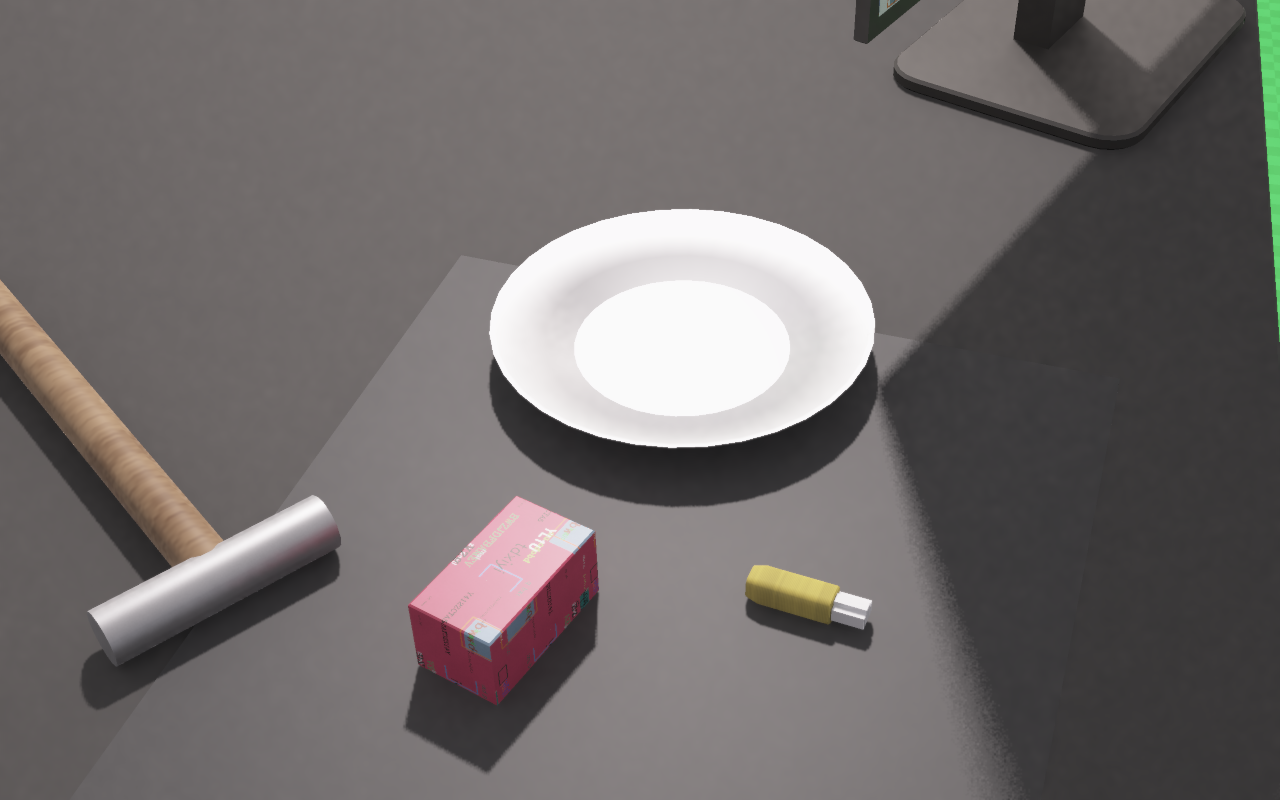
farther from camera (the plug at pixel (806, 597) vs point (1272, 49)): Point (1272, 49).
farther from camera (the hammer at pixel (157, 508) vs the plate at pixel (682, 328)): The plate.
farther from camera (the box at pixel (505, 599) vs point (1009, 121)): Point (1009, 121).
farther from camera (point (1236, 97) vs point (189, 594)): Point (1236, 97).
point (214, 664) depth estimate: 69.9 cm.
